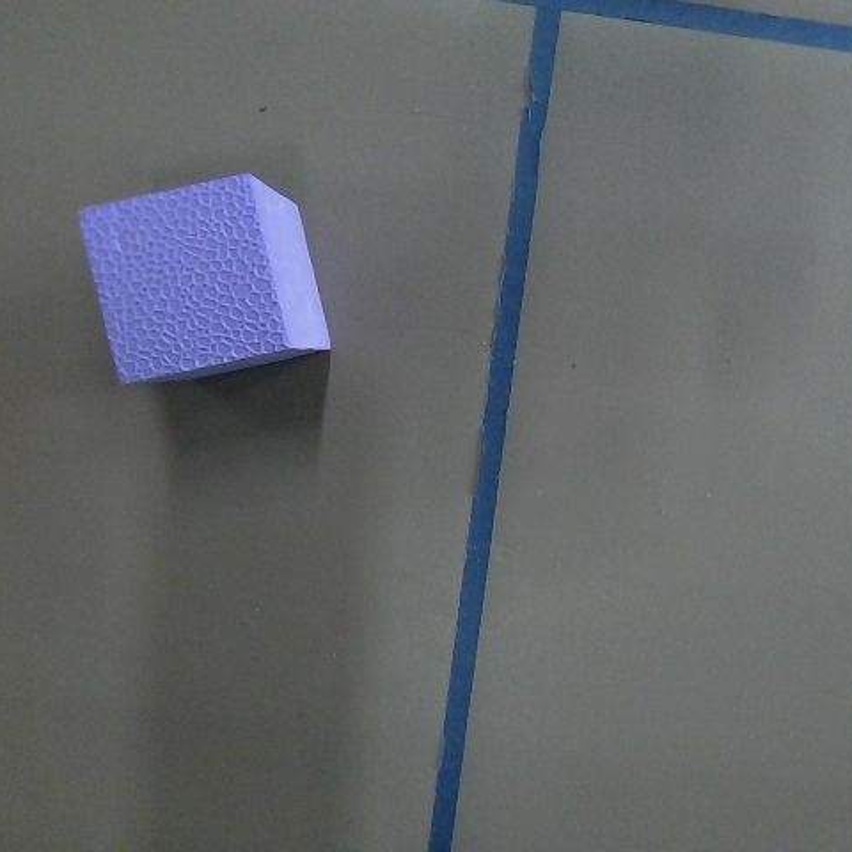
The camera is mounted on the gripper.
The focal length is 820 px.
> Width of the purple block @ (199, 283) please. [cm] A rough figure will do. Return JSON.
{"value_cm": 8}
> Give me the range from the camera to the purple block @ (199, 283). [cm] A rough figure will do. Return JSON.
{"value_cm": 28}
